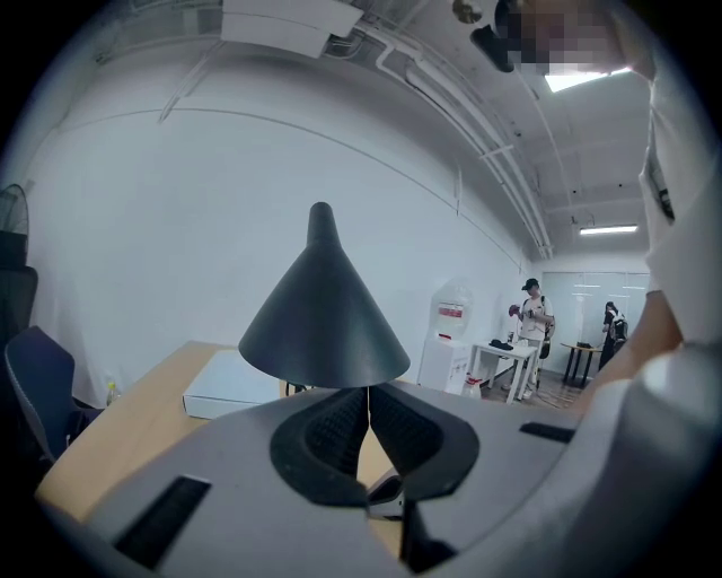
Input: What distance is the surface at column 443, row 346 from the camera at? No need to be exact.
Output: 1.2 metres.
Input: Compare the surface at column 370, row 206 with the surface at column 456, row 163: which one is closer to the camera?
Output: The surface at column 370, row 206.
Input: So how far away from us is the surface at column 493, row 355 in this picture? No need to be exact.
Output: 2.1 metres.
Input: checking depth order, the surface at column 285, row 183 or the surface at column 337, row 176 nearer the camera?
Output: The surface at column 285, row 183.
Input: Estimate the distance from the camera to the surface at column 419, row 254. No need to be exact.
Output: 1.3 metres.
Input: dist the surface at column 443, row 346 to the surface at column 493, row 355? No need to be exact.
Output: 1.7 metres.
